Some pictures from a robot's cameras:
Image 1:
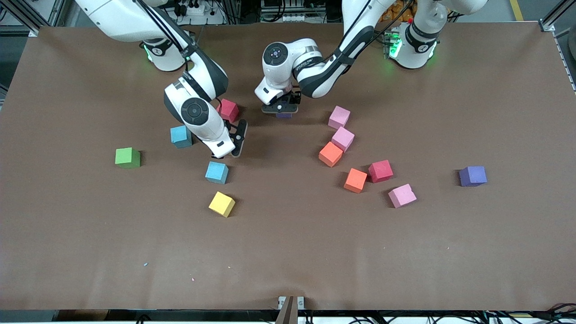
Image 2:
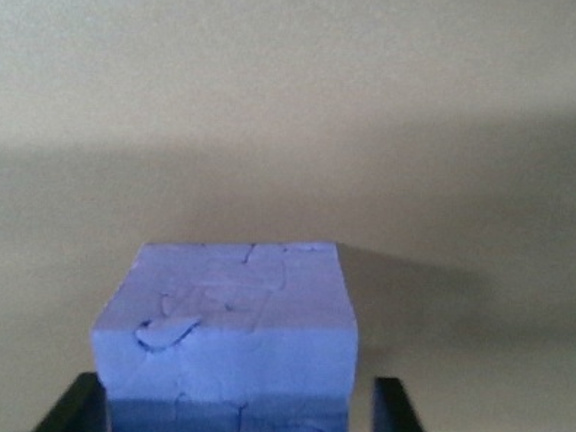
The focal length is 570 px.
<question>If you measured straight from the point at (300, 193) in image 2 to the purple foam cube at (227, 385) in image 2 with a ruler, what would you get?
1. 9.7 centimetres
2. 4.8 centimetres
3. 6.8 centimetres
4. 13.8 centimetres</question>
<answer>3. 6.8 centimetres</answer>
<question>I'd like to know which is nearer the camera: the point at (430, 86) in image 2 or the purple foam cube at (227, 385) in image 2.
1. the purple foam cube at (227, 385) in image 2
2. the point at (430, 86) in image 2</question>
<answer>1. the purple foam cube at (227, 385) in image 2</answer>
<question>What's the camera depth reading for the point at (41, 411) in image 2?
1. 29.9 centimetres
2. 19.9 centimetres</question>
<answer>2. 19.9 centimetres</answer>
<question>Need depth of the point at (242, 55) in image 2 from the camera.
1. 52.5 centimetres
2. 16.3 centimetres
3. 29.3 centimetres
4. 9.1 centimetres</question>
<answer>2. 16.3 centimetres</answer>
